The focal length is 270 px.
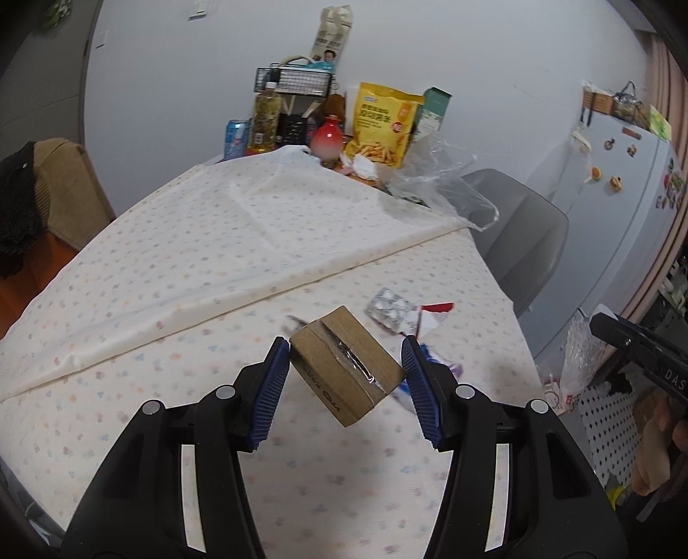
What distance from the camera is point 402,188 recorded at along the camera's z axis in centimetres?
46.2

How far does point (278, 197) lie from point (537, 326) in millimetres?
1251

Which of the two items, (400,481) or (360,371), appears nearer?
(360,371)

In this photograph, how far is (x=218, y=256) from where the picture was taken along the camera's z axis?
0.311 m

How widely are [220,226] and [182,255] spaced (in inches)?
3.51

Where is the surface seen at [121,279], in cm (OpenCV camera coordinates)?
(-27.0, 0.5, 23.7)

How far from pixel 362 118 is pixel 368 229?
47.3cm

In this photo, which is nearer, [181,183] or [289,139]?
[181,183]

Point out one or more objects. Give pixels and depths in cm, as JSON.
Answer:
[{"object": "table", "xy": [172, 266], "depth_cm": 27.7}, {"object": "small taped cardboard box", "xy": [345, 369], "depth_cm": 10.3}, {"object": "silver blister pack", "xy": [389, 309], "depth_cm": 27.1}]

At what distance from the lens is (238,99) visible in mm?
834

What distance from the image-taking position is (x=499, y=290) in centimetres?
41.9

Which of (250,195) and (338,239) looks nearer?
(338,239)

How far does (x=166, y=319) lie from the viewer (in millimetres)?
202

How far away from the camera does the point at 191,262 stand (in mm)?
291

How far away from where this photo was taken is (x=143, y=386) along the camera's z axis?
16.3 centimetres

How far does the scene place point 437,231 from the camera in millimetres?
506

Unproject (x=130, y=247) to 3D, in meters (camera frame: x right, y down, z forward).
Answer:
(-0.300, -0.040, 0.282)

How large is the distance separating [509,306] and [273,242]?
0.393 metres
